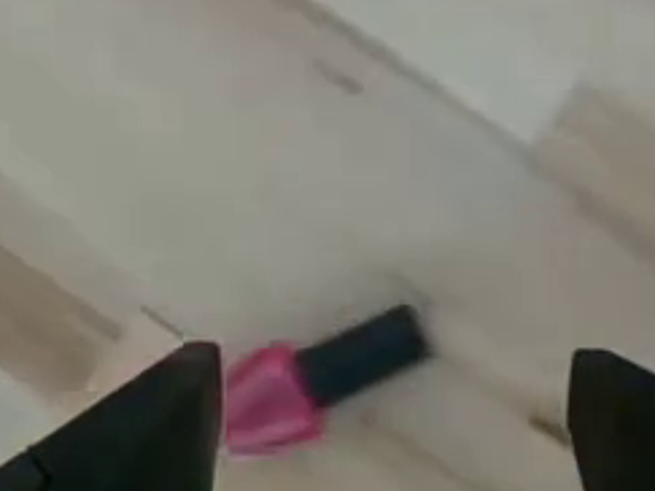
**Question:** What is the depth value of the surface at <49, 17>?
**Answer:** around 25.5 centimeters

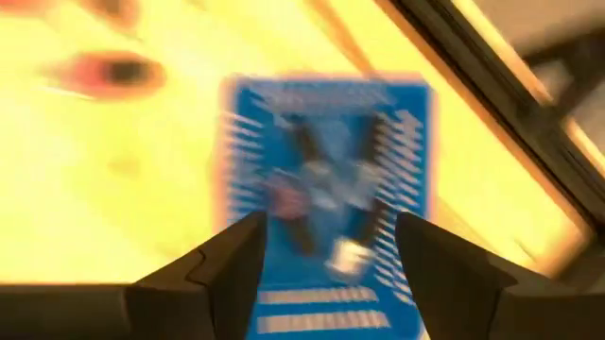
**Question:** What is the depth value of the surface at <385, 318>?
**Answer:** around 20.0 centimeters

